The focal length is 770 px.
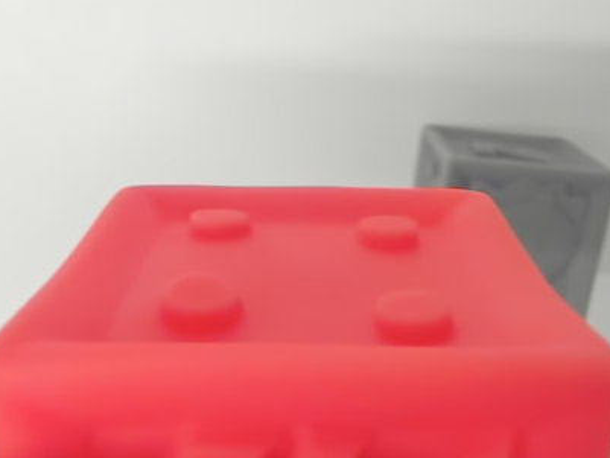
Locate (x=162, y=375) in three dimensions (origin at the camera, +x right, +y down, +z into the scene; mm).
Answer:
(-12, 13, 67)

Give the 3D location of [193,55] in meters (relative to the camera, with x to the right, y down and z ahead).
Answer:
(-0.041, -0.064, 0.284)

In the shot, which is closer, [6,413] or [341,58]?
[6,413]

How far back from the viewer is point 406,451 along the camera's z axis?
0.070 m

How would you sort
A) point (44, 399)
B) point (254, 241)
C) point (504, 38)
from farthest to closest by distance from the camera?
point (504, 38) > point (254, 241) > point (44, 399)

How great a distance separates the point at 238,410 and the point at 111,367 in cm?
1.1

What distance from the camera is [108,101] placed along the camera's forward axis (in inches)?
11.42

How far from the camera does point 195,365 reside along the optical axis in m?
0.067

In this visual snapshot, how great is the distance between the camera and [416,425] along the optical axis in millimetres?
69

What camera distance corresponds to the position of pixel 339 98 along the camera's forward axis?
289mm

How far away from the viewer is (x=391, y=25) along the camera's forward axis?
0.281 meters

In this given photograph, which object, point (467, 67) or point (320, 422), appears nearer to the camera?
point (320, 422)

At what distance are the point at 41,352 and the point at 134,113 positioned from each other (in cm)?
23.4

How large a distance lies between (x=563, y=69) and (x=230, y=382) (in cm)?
25.2

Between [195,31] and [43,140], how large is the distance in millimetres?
73

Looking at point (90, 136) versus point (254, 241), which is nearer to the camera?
point (254, 241)

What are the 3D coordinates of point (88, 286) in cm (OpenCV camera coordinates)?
(-2.2, 0.6, 7.9)

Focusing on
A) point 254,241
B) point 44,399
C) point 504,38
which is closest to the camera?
point 44,399

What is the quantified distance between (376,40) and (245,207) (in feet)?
0.647

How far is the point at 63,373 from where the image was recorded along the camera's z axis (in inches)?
2.62

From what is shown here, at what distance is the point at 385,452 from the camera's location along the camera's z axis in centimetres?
7.0

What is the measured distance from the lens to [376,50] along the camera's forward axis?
284mm
